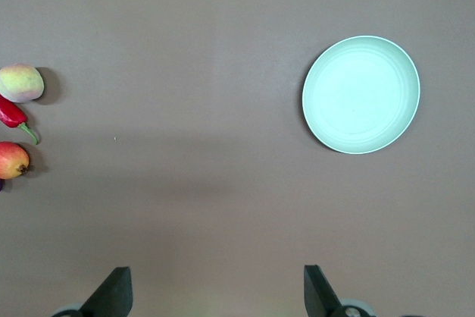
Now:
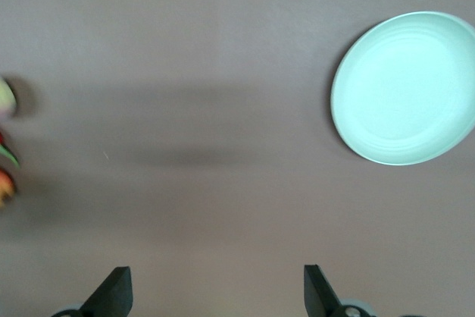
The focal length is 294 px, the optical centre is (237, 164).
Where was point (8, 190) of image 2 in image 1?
[25, 164]
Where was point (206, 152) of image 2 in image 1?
[199, 139]
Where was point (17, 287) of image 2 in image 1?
[15, 261]
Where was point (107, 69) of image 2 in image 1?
[124, 66]
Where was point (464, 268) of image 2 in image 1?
[411, 250]
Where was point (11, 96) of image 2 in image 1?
[42, 82]
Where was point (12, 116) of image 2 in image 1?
[38, 100]
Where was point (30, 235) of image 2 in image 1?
[36, 209]
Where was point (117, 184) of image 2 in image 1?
[120, 164]
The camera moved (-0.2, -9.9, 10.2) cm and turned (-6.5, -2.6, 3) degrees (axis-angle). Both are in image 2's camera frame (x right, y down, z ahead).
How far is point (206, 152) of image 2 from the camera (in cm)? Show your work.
In image 1: (199, 139)
Lens distortion: small
With the camera's turn undone = (199, 139) rotated by (6.5, 2.6, -3) degrees = (210, 107)
Shift in y = 107 - 152 = -45 px
Pixels from centre = 107 - 164 = -57 px
Depth = (focal length × move down - pixels from centre × move ahead) / shift = (294 × (-9.9) - (-57) × 10.2) / (-45) = (-2910.6 - (-581.4)) / (-45) = -2329.2 / (-45) = 51.8 cm
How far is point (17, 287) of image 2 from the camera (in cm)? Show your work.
In image 1: (15, 261)
Lens distortion: small
With the camera's turn undone = (15, 261) rotated by (6.5, 2.6, -3) degrees = (46, 233)
Shift in y = 233 - 287 = -54 px
Pixels from centre = 233 - 164 = 69 px
Depth = (focal length × move down - pixels from centre × move ahead) / shift = (294 × (-9.9) - 69 × 10.2) / (-54) = (-2910.6 - 703.8) / (-54) = -3614.4 / (-54) = 66.9 cm
